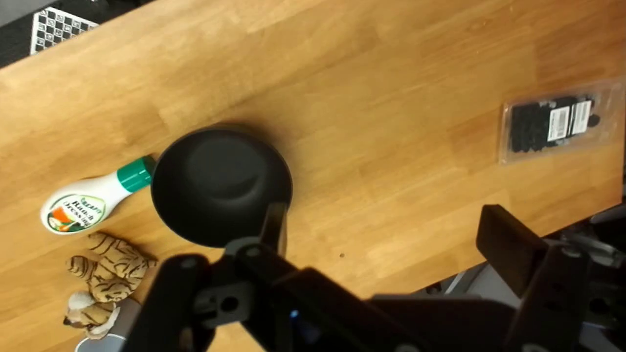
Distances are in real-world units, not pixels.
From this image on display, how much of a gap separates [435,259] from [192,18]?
1.765ft

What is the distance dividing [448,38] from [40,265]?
2.136ft

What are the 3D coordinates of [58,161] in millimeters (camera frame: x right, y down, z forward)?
(-326, -22, 457)

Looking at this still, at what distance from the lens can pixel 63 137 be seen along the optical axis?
0.446 meters

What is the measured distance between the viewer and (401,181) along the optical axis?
0.560 meters

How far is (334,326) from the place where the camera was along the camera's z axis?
78 mm

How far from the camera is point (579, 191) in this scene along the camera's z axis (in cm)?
63.0

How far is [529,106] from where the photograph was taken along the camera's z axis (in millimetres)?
528

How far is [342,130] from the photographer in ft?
1.656

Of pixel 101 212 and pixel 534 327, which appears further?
pixel 101 212

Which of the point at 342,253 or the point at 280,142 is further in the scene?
the point at 342,253

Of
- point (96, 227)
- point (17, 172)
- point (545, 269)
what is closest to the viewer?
point (545, 269)

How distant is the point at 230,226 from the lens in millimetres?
503

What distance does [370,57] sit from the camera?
467 mm

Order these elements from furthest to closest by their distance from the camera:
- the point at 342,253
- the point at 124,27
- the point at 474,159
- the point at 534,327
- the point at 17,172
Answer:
the point at 342,253 → the point at 474,159 → the point at 17,172 → the point at 124,27 → the point at 534,327

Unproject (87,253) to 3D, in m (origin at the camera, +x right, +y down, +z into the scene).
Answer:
(-0.328, 0.108, 0.518)

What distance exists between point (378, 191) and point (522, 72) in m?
0.265

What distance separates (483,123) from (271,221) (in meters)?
0.493

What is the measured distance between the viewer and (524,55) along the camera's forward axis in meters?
0.501

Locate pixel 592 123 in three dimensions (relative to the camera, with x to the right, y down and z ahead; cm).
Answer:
(43.5, -8.5, 56.2)

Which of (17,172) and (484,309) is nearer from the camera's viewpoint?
(484,309)

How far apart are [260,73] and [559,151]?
0.487 m

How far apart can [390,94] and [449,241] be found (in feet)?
0.974
